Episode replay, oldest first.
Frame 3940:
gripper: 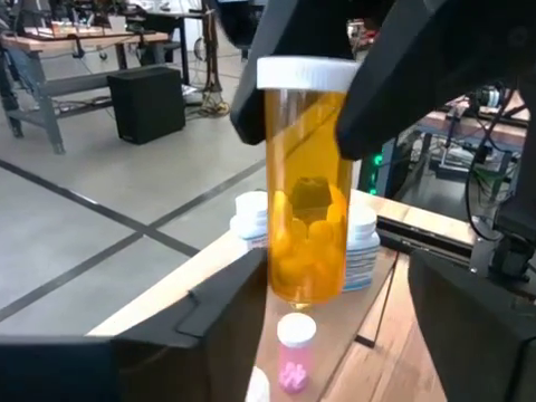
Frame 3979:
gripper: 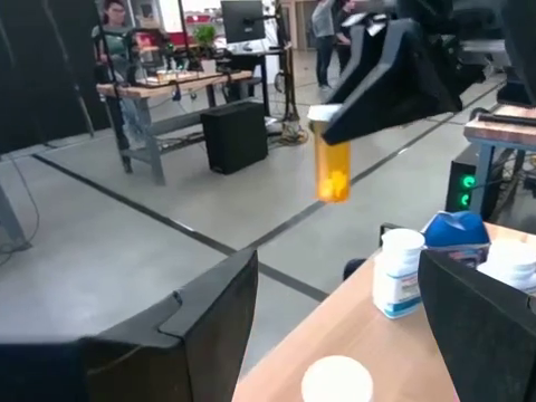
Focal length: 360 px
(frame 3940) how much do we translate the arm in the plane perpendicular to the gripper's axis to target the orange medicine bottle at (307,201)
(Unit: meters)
0.012 to the left, 0.021 up
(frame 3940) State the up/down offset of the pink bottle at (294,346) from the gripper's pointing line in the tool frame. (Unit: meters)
0.125 down
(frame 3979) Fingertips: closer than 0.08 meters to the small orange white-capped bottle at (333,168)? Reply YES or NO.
NO
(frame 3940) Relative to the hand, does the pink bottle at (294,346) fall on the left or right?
left
